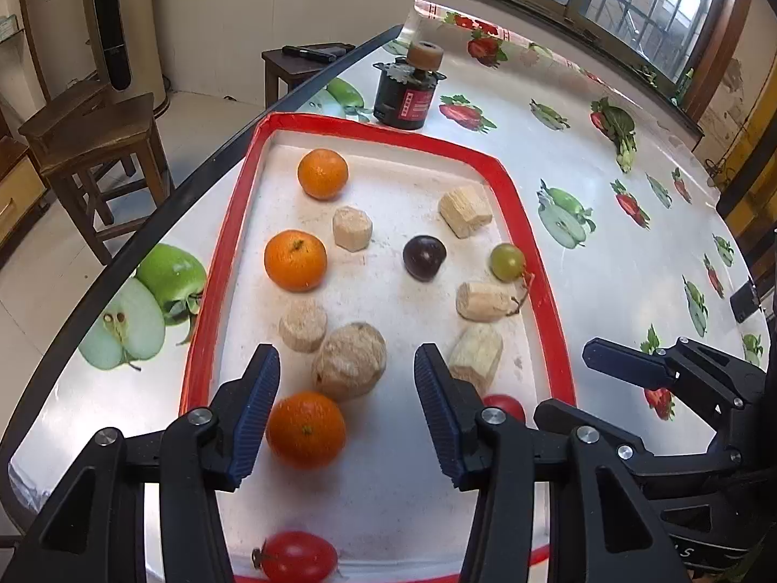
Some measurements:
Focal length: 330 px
How far is it from the green grape seen at (507,261) over to the red-rimmed white tray seen at (222,247)? Answer: 18.2 cm
Jaw opening for the dark plum seen at (423,258)? Answer: 2.5 cm
How far does the camera sit from the dark plum seen at (423,258)? Answer: 19.8 cm
distance the cork-coloured wheel seen at (425,55) and the fruit-print tablecloth seen at (606,247) Answer: 26.4 cm
